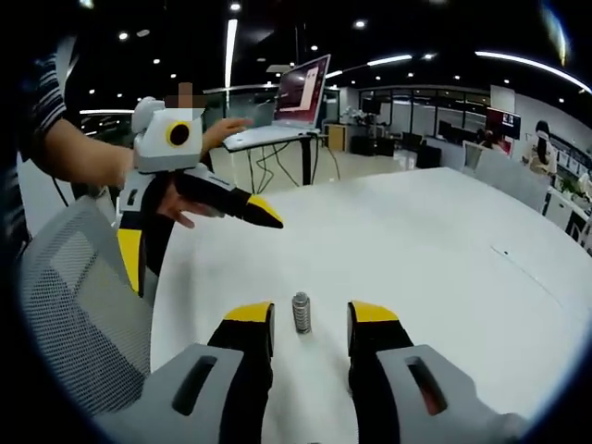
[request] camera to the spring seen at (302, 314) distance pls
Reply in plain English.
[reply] It's 159 millimetres away.
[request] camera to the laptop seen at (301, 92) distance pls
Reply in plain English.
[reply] It's 550 millimetres away.
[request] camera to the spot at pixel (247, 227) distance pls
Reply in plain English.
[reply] It's 367 millimetres away.
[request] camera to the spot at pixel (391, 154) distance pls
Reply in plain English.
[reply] It's 4626 millimetres away.
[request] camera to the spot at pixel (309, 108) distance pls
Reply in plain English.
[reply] It's 518 millimetres away.
